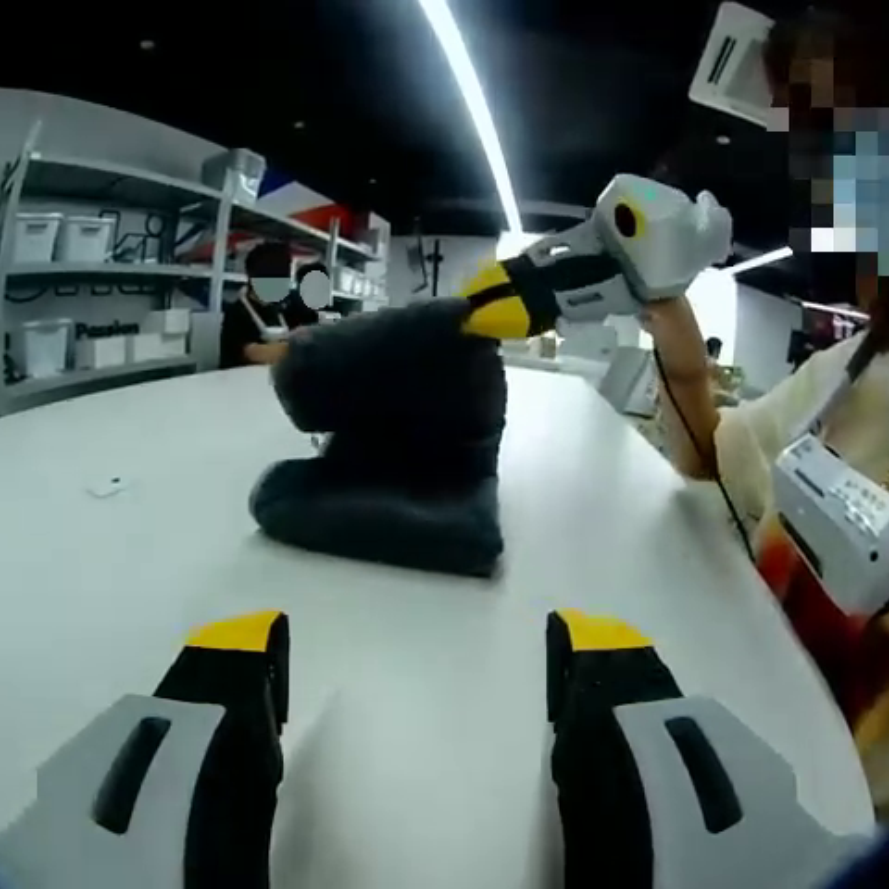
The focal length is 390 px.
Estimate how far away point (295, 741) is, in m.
0.11
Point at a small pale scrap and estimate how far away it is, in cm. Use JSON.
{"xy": [108, 488], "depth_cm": 29.2}
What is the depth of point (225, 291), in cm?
296.8
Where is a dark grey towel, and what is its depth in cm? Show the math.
Position in the image: (380, 510)
Endpoints: (375, 561), (381, 309)
Span in the image = √((381 - 375)² + (561 - 309)²) = 252 px
True span ≈ 16.7 cm
Distance = focal length · true span / span in the image = 390 · 16.7 / 252 = 25.8 cm
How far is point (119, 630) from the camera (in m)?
0.14
